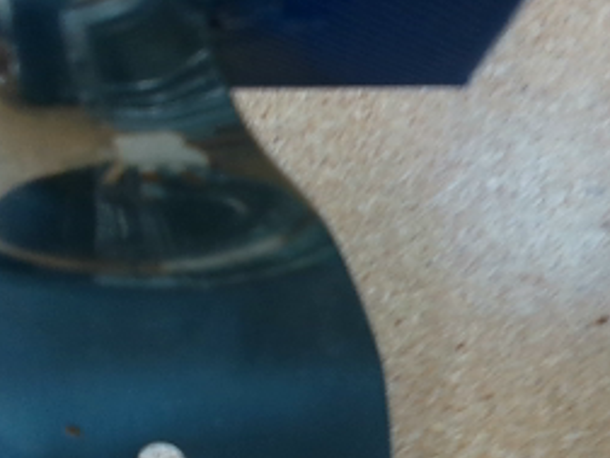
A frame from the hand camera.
How far off is the surface at (x=480, y=149) from whoever took this picture in cm?
22.0cm
Depth of the surface at (x=407, y=187) from the viewer in cm?
21.9cm
How far from the camera would you say the surface at (x=514, y=144) is in cm?
22.0cm
how far the surface at (x=480, y=149) from the surface at (x=608, y=182)
Answer in cm.
3.7cm
Tell me how far into the scene the surface at (x=562, y=81) sits, measured from the camera. Answer in cm.
22.3cm
Work out how far the surface at (x=565, y=311) is from the camera's viewpoint. Answer in cm.
21.0cm
How far do you reckon the surface at (x=514, y=144) is from the surface at (x=565, y=311) in cm?
5.0cm
